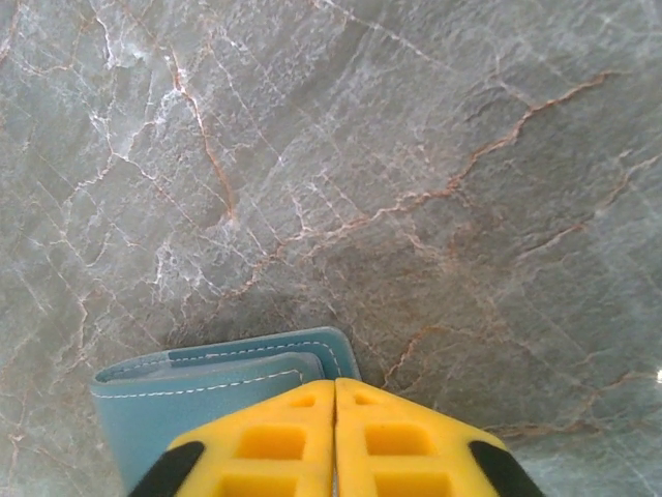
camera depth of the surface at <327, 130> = 0.086 metres.
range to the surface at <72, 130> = 0.119 metres.
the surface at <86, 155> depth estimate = 0.119 metres.
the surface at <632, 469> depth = 0.078 metres.
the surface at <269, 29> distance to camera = 0.086 metres.
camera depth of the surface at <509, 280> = 0.079 metres.
